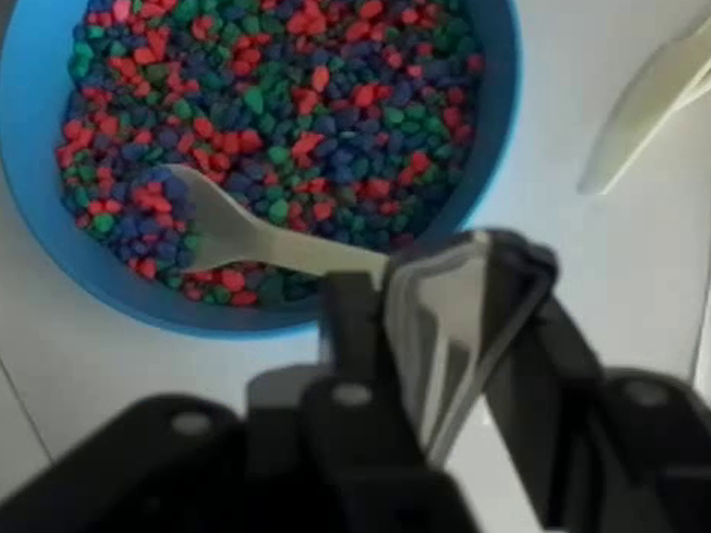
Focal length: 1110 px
estimated depth of the spot at 2,345 = 43 cm
depth to the spot at 390,109 = 38 cm
further back: the spot at 335,301 or the spot at 116,94 = The spot at 116,94
the spot at 355,482 depth from viewpoint = 10 cm
d(the spot at 112,467, the spot at 2,345) = 34 cm
Euclidean distance the spot at 390,109 to the spot at 183,67 = 8 cm
greater camera distance (the spot at 112,467, the spot at 183,67) = The spot at 183,67
distance between the spot at 116,94 and the spot at 355,482 = 32 cm
